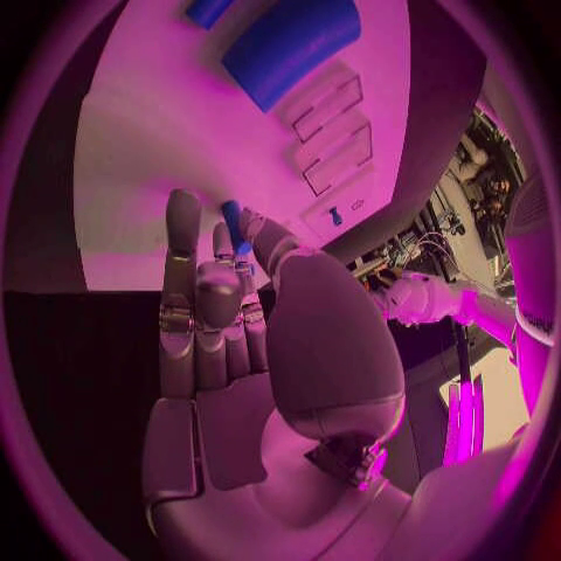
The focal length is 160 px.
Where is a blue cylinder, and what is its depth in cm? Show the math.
Position in the image: (230, 209)
Edge pixels: (228, 201), (244, 253)
Span in pixels = √((244 − 228)² + (253 − 201)²) = 54 px
Real span ≈ 4.3 cm
Depth = focal length × real span ÷ span in pixels = 160 × 4.3 ÷ 54 = 12.7 cm
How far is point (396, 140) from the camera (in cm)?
12.9
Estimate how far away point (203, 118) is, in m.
0.071
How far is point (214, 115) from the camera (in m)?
0.072
